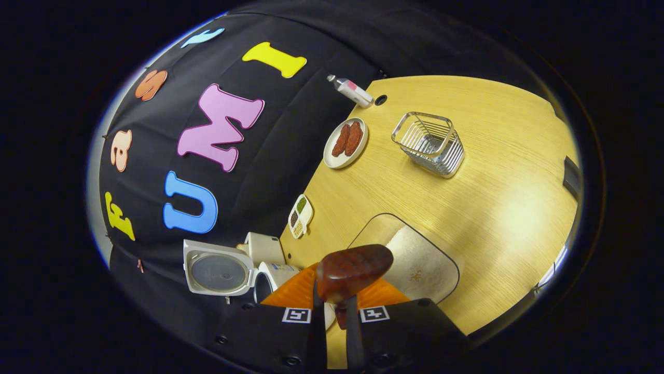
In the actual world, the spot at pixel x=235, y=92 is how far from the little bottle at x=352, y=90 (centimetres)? around 47.2cm
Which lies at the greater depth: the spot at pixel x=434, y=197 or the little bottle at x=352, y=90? the little bottle at x=352, y=90
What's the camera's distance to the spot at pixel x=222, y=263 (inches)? around 14.6in
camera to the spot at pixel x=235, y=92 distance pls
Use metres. around 0.476m
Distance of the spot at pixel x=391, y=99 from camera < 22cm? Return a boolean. false
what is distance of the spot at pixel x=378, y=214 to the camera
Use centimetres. around 37.6cm
